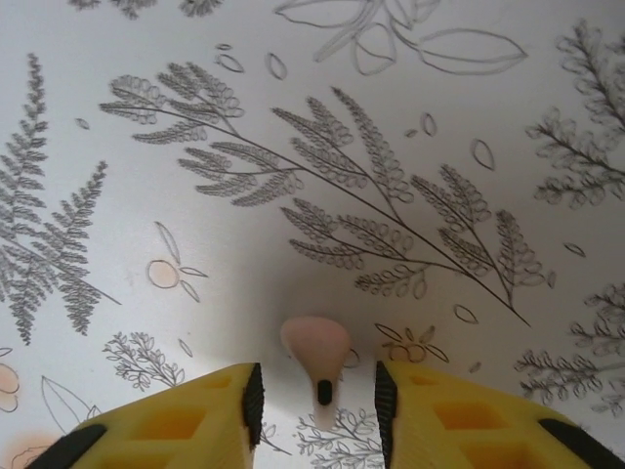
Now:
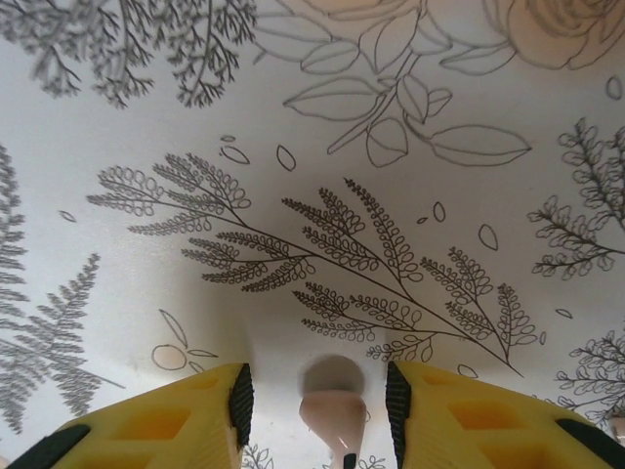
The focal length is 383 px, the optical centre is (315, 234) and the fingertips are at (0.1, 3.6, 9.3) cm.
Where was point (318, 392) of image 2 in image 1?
[301, 318]
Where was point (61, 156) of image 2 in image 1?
[80, 65]
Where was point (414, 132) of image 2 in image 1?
[402, 38]
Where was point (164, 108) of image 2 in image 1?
[169, 18]
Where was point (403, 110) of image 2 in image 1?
[390, 16]
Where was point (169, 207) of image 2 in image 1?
[170, 116]
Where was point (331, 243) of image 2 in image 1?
[319, 157]
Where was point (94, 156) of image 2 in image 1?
[108, 65]
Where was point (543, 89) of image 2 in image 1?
out of view
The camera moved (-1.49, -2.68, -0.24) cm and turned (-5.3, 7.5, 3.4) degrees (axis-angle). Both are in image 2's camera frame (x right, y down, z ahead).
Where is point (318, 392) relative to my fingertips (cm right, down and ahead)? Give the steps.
Match in image 1: (301, 318)
Lens distortion: small
Corrected for the turn = (301, 318) rotated by (5.3, -7.5, -3.4) degrees = (255, 284)
Disparity in y = 284 - 392 = -108 px
Pixels from centre = 284 - 234 = 50 px
Depth = (focal length × move down - pixels from centre × move ahead) / disparity = (383 × (-2.68) - 50 × (-0.24)) / (-108) = (-1026.44 - (-12)) / (-108) = -1014.44 / (-108) = 9.4 cm
Right of the camera = (x - centre x) × depth / focal length = (318 - 315) × 9.4 / 383 = 0.1 cm
Down from the camera = (y - centre y) × depth / focal length = (392 - 234) × 9.4 / 383 = 3.9 cm
Offset = (right, down, depth) - fingertips = (0.1, 3.9, 9.4) - (0.1, 3.6, 9.3) = (0.0, 0.3, 0.1) cm
If I closed now, would that point be between the fingertips? yes
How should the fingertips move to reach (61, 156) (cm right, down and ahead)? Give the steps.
Match in image 1: (80, 65)
Lens distortion: small
Corrected for the turn = (80, 65) rotated by (5.3, -7.5, -3.4) degrees = (-22, 19)
Disparity in y = 19 - 156 = -137 px
Pixels from centre = 19 - 234 = -215 px
Depth = (focal length × move down - pixels from centre × move ahead) / disparity = (383 × (-2.68) - (-215) × (-0.24)) / (-137) = (-1026.44 - 51.6) / (-137) = -1078.04 / (-137) = 7.9 cm
Right of the camera = (x - centre x) × depth / focal length = (61 - 315) × 7.9 / 383 = -5.2 cm
Down from the camera = (y - centre y) × depth / focal length = (156 - 234) × 7.9 / 383 = -1.6 cm
Offset = (right, down, depth) - fingertips = (-5.2, -1.6, 7.9) - (0.1, 3.6, 9.3) = (-5.3, -5.2, -1.4) cm
If I closed now, would that point be between the fingertips? no
